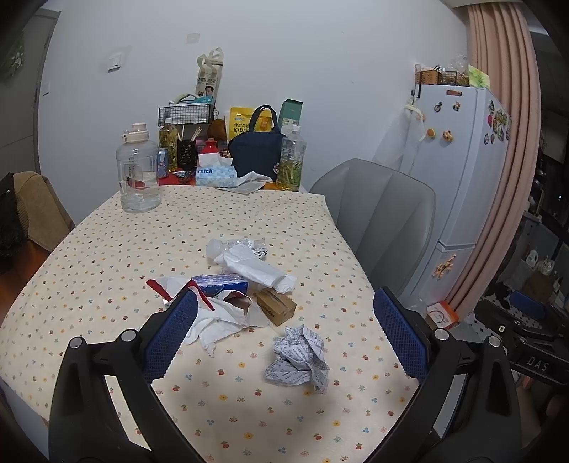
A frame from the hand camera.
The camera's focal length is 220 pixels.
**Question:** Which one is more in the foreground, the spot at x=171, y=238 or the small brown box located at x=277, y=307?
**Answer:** The small brown box located at x=277, y=307

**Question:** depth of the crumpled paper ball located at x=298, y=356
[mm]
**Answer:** Approximately 176mm

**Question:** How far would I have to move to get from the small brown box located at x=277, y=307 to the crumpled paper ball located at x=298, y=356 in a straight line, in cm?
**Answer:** Approximately 9.6cm

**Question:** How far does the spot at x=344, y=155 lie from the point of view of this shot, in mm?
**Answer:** Approximately 1175mm

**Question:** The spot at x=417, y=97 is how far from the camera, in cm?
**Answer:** Approximately 97.0cm

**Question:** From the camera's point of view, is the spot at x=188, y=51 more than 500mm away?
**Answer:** Yes

